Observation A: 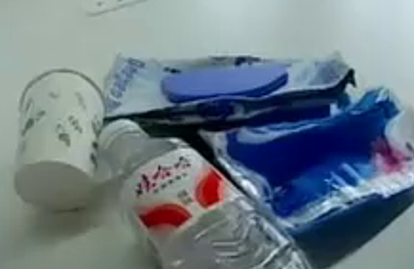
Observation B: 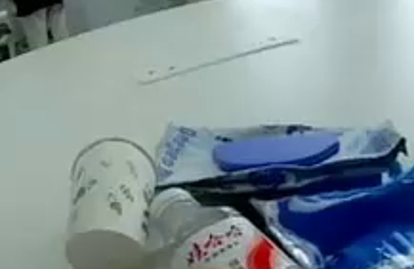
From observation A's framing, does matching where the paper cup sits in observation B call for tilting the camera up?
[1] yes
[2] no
[1]
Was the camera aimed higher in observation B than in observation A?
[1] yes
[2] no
[1]
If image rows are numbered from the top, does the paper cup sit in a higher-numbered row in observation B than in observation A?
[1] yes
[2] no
[1]
